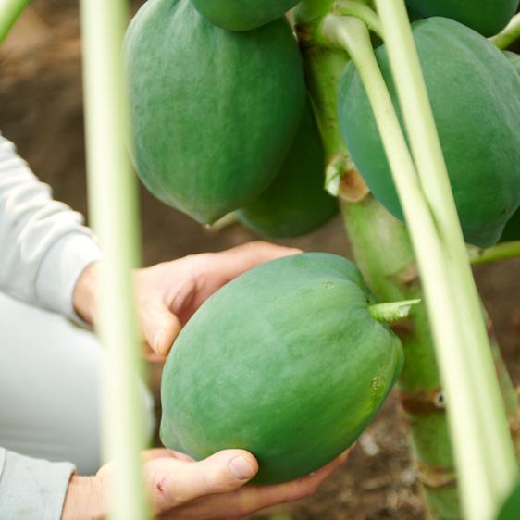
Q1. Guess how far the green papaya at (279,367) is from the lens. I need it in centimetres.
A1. 103.8 cm.

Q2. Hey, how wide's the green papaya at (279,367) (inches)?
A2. 5.8 in.

